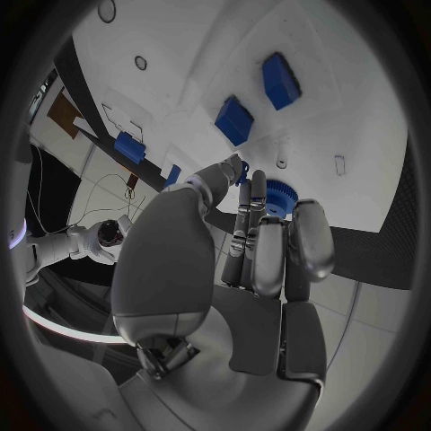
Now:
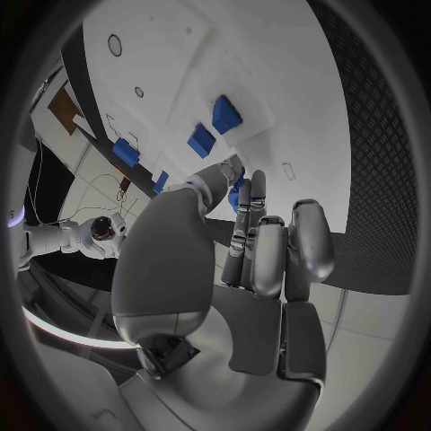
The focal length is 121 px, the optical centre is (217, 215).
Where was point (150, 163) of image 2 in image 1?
[158, 157]
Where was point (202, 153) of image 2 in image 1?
[237, 137]
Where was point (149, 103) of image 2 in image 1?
[155, 77]
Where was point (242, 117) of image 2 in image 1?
[302, 88]
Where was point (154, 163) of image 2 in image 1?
[163, 157]
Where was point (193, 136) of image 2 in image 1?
[225, 114]
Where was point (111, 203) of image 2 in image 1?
[120, 201]
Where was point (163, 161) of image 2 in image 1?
[174, 153]
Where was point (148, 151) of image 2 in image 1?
[155, 142]
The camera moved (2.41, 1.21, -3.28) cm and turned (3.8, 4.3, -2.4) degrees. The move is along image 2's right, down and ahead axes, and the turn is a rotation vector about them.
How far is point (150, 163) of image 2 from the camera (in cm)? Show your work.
In image 1: (158, 157)
Lens distortion: too large to triangulate
Depth by eye ≈ 26.0 cm
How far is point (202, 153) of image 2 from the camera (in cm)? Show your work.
In image 1: (237, 137)
Lens distortion: too large to triangulate
Depth by eye ≈ 11.0 cm
